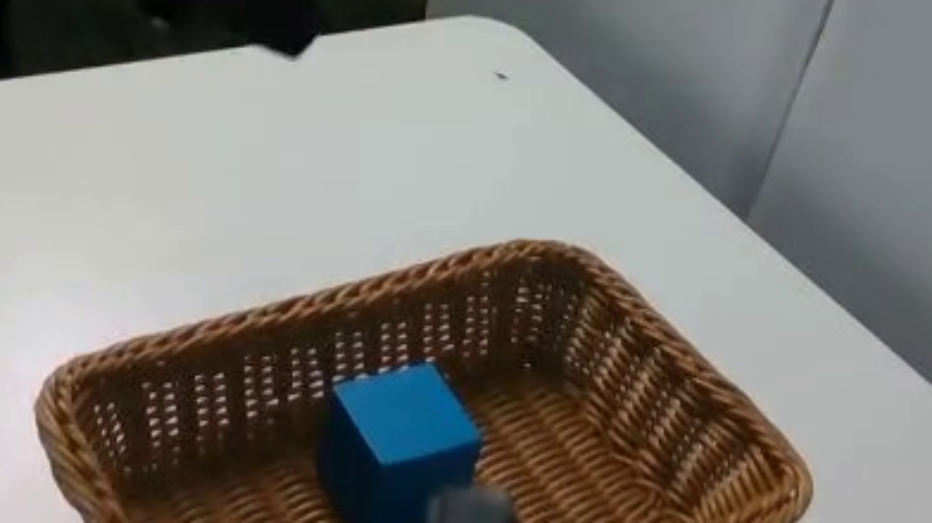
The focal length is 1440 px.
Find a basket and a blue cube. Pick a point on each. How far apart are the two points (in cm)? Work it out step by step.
Basket: pixel (635, 412), depth ≈ 70.1 cm
Blue cube: pixel (400, 450), depth ≈ 59.7 cm
Offset in the image plane ≈ 11.4 cm
Depth offset = 70.1 - 59.7 = 10.4 cm
Straight-line distance = √(offset in the image plane² + depth offset²) = √(11.4² + 10.4²) = 15.4 cm
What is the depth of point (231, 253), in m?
0.785
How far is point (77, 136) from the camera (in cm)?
84.6
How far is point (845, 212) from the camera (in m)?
0.900
